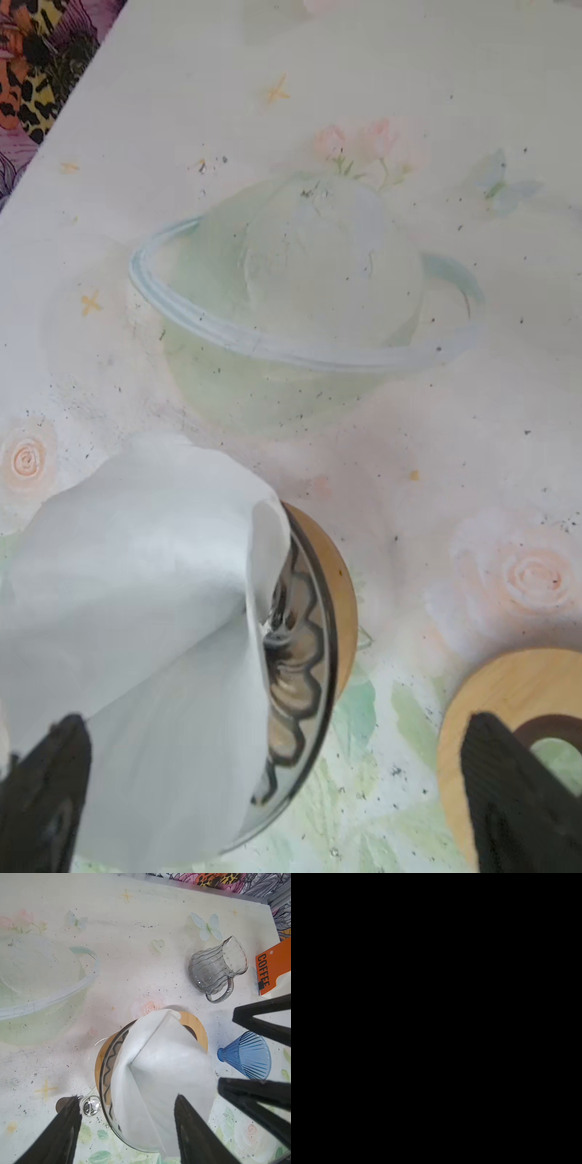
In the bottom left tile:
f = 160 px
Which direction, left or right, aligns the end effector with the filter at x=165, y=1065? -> Right
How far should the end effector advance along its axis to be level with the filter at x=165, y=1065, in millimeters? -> 72 millimeters
